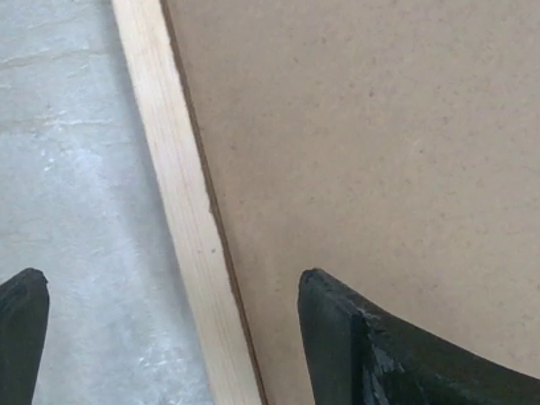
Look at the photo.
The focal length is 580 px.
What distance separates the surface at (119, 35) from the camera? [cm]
17.2 cm
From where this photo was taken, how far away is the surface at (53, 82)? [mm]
192 mm
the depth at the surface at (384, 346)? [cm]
9.6 cm
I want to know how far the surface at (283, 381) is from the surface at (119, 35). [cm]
12.1 cm
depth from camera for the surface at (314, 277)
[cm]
14.0 cm
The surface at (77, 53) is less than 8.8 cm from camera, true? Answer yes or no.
No
